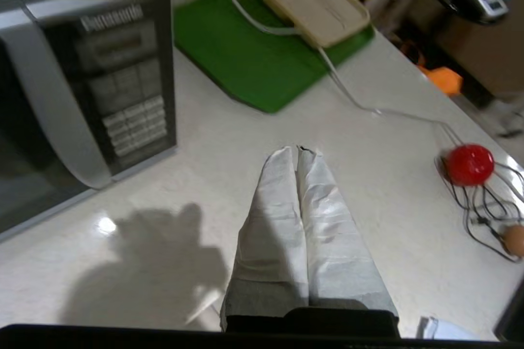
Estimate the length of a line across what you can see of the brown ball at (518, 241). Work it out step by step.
Actual size ~ 5.8 cm
Opposite edges: (516, 224), (520, 258)
Size in the image = sqrt((520 - 516)**2 + (258 - 224)**2) = 34 px
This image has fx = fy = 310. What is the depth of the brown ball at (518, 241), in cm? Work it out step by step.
Depth = focal length * actual size / size in the image = 310 * 5.8 / 34 = 52.9 cm
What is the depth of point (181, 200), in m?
0.465
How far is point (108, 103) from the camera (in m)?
0.293
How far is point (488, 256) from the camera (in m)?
0.538
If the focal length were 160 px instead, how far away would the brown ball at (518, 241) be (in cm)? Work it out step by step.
Depth = focal length * actual size / size in the image = 160 * 5.8 / 34 = 27.3 cm
